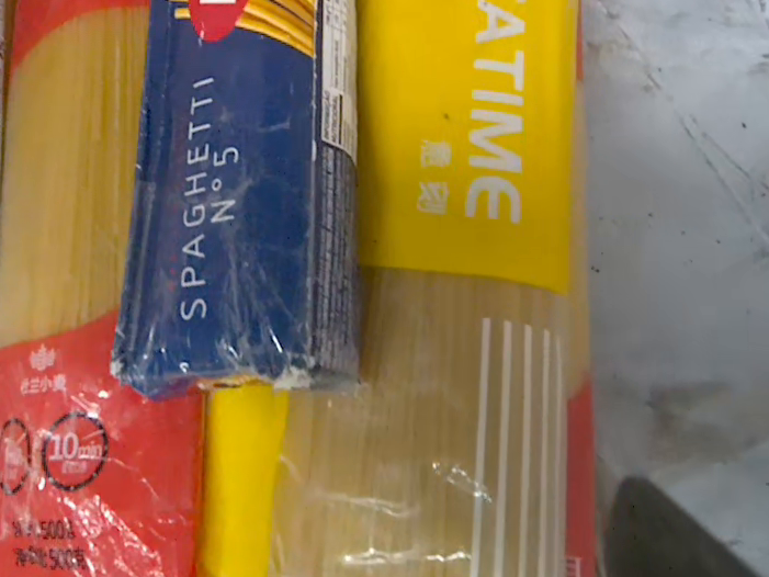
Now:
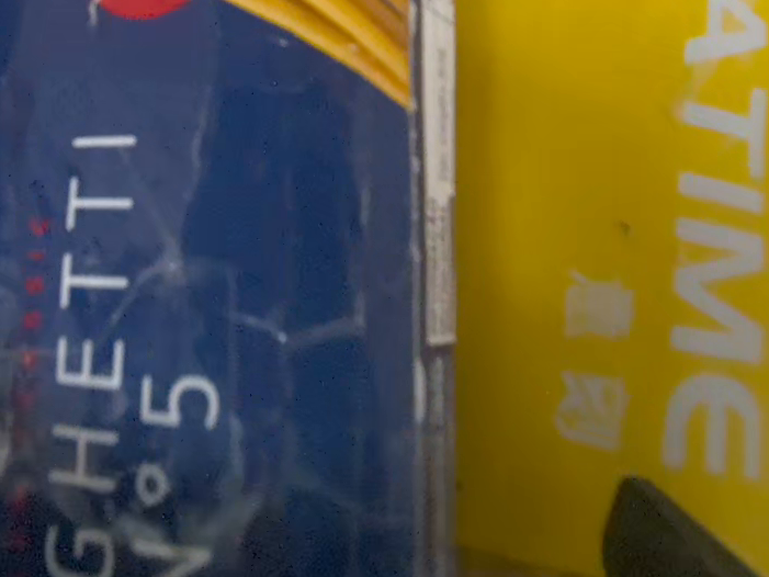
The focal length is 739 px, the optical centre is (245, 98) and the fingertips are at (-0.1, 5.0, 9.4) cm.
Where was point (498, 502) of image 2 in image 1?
[391, 243]
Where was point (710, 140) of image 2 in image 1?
[491, 75]
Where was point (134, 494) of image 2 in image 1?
[211, 189]
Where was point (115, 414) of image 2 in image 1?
[205, 167]
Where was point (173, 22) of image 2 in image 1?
[227, 39]
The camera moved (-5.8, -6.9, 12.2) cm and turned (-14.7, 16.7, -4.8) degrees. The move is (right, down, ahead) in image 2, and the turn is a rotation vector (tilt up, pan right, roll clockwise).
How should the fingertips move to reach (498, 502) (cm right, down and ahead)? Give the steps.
In image 1: (391, 243)
Lens distortion: small
Without the rotation = (391, 243) rotated by (14.7, -16.7, 4.8) degrees = (168, 52)
Shift in y = 52 - 502 = -450 px
Pixels from centre = 52 - 98 = -46 px
Depth = (focal length * move down - pixels from centre * move ahead) / shift = (739 * (-6.9) - (-46) * 12.2) / (-450) = (-5099.1 - (-561.2)) / (-450) = -4537.9 / (-450) = 10.1 cm
Right of the camera ~ 3.5 cm
Down from the camera ~ 5.2 cm
From the fingertips = (right, down, depth) - fingertips = (3.5, 5.2, 10.1) - (-0.1, 5.0, 9.4) = (3.6, 0.2, 0.7) cm
Between the fingers? maybe
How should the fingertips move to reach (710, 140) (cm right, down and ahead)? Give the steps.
In image 1: (491, 75)
Lens distortion: small
Without the rotation = (491, 75) rotated by (14.7, -16.7, 4.8) degrees = (280, -103)
Shift in x = 280 - 710 = -430 px
Pixels from centre = 280 - 245 = 35 px
Depth = (focal length * move right - pixels from centre * move ahead) / shift = (739 * (-5.8) - 35 * 12.2) / (-430) = (-4286.2 - 427) / (-430) = -4713.2 / (-430) = 11.0 cm
Right of the camera = (x - centre x) * depth / focal length = (710 - 245) * 11.0 / 739 = 6.9 cm
Down from the camera = (y - centre y) * depth / focal length = (140 - 98) * 11.0 / 739 = 0.6 cm
From the fingertips = (right, down, depth) - fingertips = (6.9, 0.6, 11.0) - (-0.1, 5.0, 9.4) = (7.0, -4.4, 1.6) cm
Between the fingers? no
